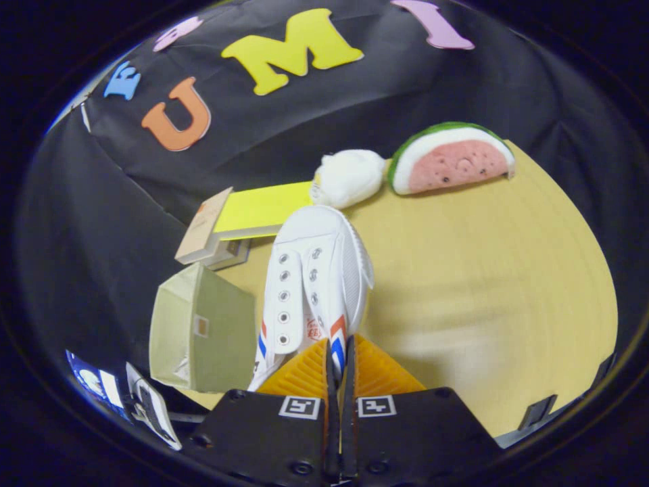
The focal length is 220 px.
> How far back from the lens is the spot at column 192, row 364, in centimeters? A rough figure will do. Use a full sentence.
The distance between the lens and the spot at column 192, row 364 is 23 cm.
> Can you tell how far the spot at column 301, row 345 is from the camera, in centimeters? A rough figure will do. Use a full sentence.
The spot at column 301, row 345 appears at a camera distance of 13 cm.
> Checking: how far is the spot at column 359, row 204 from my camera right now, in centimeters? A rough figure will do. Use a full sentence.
Seen from the camera, the spot at column 359, row 204 lies at a depth of 51 cm.
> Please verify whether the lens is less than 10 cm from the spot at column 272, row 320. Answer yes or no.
no
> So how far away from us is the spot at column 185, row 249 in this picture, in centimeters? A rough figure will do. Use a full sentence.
The spot at column 185, row 249 appears at a camera distance of 55 cm.
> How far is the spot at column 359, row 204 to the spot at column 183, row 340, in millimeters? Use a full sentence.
A string stretched from the spot at column 359, row 204 to the spot at column 183, row 340 would measure 600 mm.
